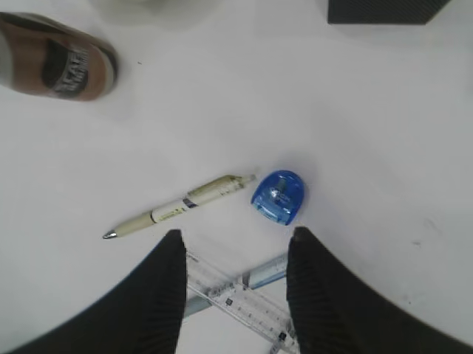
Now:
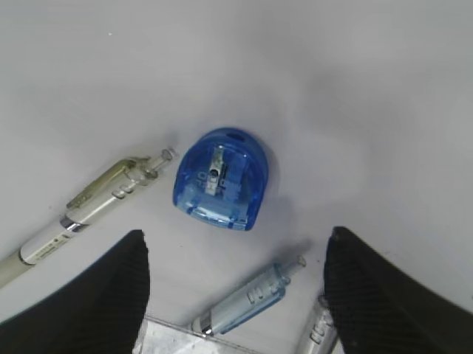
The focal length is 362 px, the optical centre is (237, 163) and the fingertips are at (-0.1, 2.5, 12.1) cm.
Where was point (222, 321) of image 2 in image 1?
[255, 280]
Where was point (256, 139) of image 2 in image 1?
[301, 179]
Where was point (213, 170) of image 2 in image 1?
[277, 189]
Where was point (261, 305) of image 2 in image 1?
[281, 273]
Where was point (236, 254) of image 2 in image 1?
[274, 241]
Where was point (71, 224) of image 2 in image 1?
[188, 202]
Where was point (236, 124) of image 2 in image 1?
[292, 170]
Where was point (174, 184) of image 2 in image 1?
[254, 192]
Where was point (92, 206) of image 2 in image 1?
[203, 196]
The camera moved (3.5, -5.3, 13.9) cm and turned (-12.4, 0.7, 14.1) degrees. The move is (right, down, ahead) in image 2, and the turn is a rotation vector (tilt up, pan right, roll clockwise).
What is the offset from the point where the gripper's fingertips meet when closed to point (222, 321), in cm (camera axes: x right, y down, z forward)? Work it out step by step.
Match in image 1: (255, 280)
Lens distortion: small
Corrected for the turn = (255, 280) rotated by (12.4, -0.7, -14.1) degrees = (267, 192)
Shift in y = 192 - 321 = -129 px
Pixels from centre = 192 - 163 = 29 px
Depth = (focal length * move down - pixels from centre * move ahead) / shift = (362 * (-5.3) - 29 * 13.9) / (-129) = (-1918.6 - 403.1) / (-129) = -2321.7 / (-129) = 18.0 cm
Right of the camera = (x - centre x) * depth / focal length = (222 - 237) * 18.0 / 362 = -0.7 cm
Down from the camera = (y - centre y) * depth / focal length = (321 - 163) * 18.0 / 362 = 7.9 cm
From the fingertips = (right, down, depth) - fingertips = (-0.7, 7.9, 18.0) - (-0.1, 2.5, 12.1) = (-0.6, 5.4, 5.9) cm
If I closed now, would that point be between the fingertips? no
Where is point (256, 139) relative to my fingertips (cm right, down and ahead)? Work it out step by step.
Match in image 1: (301, 179)
Lens distortion: small
Corrected for the turn = (301, 179) rotated by (12.4, -0.7, -14.1) degrees = (290, 85)
Shift in y = 85 - 139 = -54 px
Pixels from centre = 85 - 163 = -78 px
Depth = (focal length * move down - pixels from centre * move ahead) / shift = (362 * (-5.3) - (-78) * 13.9) / (-54) = (-1918.6 - (-1084.2)) / (-54) = -834.4 / (-54) = 15.5 cm
Right of the camera = (x - centre x) * depth / focal length = (256 - 237) * 15.5 / 362 = 0.8 cm
Down from the camera = (y - centre y) * depth / focal length = (139 - 163) * 15.5 / 362 = -1.0 cm
From the fingertips = (right, down, depth) - fingertips = (0.8, -1.0, 15.5) - (-0.1, 2.5, 12.1) = (0.9, -3.5, 3.4) cm
If I closed now, would that point be between the fingertips? no
